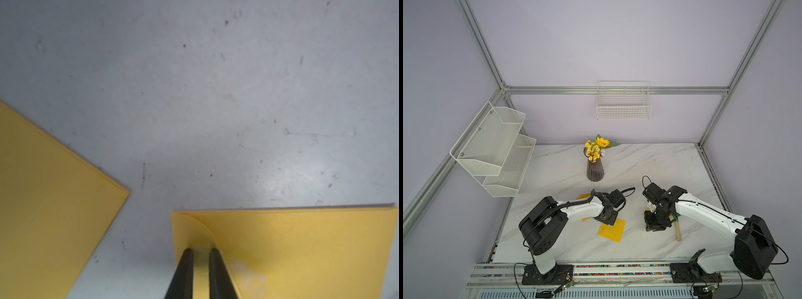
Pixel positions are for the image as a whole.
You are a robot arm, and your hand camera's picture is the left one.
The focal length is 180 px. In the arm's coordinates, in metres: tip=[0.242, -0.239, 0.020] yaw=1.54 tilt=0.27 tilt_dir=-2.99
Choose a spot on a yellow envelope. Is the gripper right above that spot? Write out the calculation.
Yellow envelope: at (312, 263)
Going straight down, the gripper lands at: (203, 257)
Offset right in the image ≈ 0.057 m
Offset up in the image ≈ -0.002 m
Image right, in the arm's axes = (cos(yaw), sin(yaw)) = (cos(1.54), sin(1.54)) = (0.031, 1.000)
Image up, in the arm's axes = (-sin(yaw), cos(yaw)) = (-1.000, 0.031)
Move = offset right * image right + offset up * image up = 0.057 * (0.031, 1.000) + (-0.002) * (-1.000, 0.031) = (0.004, 0.057) m
Goal = tip + move = (0.242, -0.239) + (0.004, 0.057) = (0.246, -0.182) m
Distance to move = sqrt(0.004^2 + 0.057^2) = 0.057 m
Lined up (within 0.02 m)? 0.057 >= 0.02, so no
